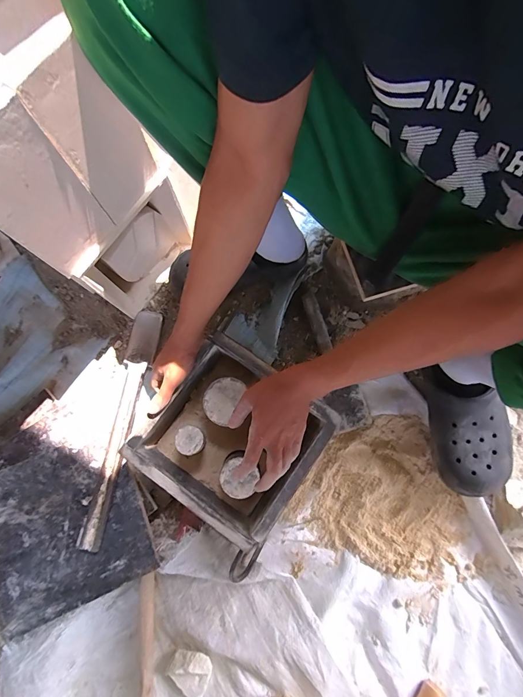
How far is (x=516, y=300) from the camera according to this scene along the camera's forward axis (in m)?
0.258

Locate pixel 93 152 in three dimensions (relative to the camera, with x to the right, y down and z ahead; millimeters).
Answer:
(-194, -225, 382)

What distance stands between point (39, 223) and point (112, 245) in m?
0.132

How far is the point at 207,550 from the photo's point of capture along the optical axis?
53.9 cm

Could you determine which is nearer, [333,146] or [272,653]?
[333,146]

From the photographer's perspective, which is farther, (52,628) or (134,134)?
(52,628)

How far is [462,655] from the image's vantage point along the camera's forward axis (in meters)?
0.533

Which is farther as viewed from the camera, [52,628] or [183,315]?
[52,628]

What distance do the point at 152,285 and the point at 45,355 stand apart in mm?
250

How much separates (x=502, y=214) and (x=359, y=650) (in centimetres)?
64.6

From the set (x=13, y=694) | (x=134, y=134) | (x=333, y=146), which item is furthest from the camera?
(x=13, y=694)

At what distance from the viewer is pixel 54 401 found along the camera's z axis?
614 mm

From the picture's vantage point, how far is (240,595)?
0.552 m

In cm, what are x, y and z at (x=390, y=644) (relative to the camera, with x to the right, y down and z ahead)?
(20.0, 46.2, 52.1)

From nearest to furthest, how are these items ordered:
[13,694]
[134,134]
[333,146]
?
1. [333,146]
2. [134,134]
3. [13,694]

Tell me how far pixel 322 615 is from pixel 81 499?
0.430 m

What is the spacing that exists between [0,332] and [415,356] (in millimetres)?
749

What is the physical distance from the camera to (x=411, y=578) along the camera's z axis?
1.793 ft

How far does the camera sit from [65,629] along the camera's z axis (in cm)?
51.9

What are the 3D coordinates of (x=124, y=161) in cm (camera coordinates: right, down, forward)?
(-17.7, -24.1, 42.8)

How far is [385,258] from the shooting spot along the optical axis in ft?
1.438

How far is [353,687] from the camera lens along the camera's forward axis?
0.511 m

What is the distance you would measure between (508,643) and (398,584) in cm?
18.5
